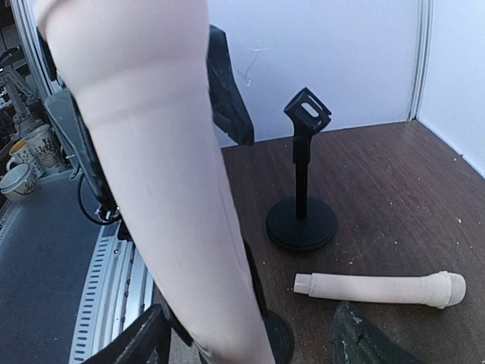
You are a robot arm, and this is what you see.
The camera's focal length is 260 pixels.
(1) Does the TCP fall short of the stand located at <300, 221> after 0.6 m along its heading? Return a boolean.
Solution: False
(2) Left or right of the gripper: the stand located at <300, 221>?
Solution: Going by the photo, right.
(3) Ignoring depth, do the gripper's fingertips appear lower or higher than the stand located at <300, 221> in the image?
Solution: In the image, the gripper's fingertips appear lower than the stand located at <300, 221>.
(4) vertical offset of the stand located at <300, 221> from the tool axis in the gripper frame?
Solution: It's 0.125 m down.
